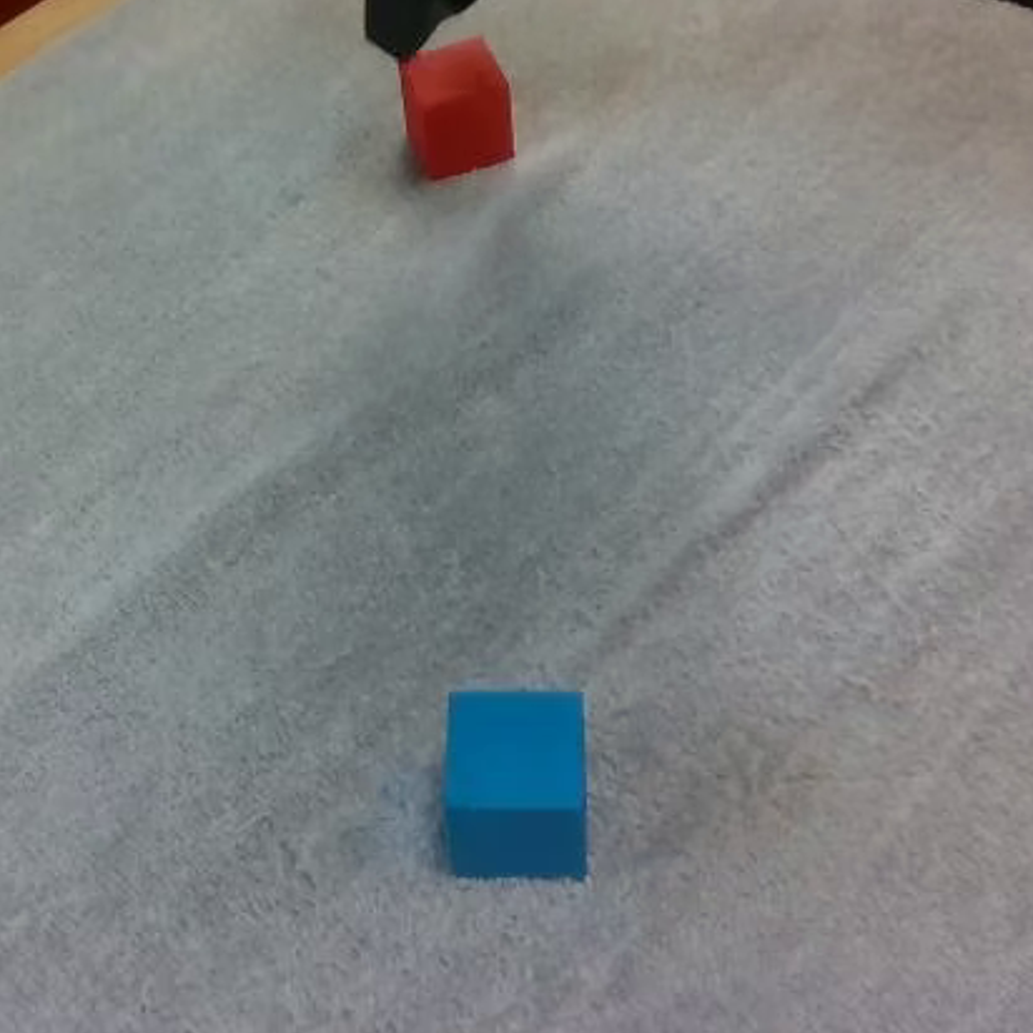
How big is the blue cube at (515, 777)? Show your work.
Physical size: about 5.3 cm
Edge pixels: (515, 693), (515, 876)
Size in the image = 876 - 693 = 183 px
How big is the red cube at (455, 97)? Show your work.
Physical size: about 5.3 cm
Edge pixels: (443, 48), (473, 170)
Size in the image = sqrt((473 - 443)^2 + (170 - 48)^2) = 126 px
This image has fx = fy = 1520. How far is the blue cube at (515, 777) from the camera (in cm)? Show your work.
Distance from the camera = focal length * physical size / size in the image = 1520 * 5.3 / 183 = 44.0 cm
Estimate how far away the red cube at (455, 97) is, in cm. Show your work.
Distance from the camera = focal length * physical size / size in the image = 1520 * 5.3 / 126 = 63.9 cm
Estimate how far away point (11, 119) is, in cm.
74.2
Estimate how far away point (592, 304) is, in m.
0.604
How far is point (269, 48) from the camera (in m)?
0.754
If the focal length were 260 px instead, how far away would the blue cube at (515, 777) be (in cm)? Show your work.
Distance from the camera = focal length * physical size / size in the image = 260 * 5.3 / 183 = 7.5 cm
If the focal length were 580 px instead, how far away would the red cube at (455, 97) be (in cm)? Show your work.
Distance from the camera = focal length * physical size / size in the image = 580 * 5.3 / 126 = 24.4 cm
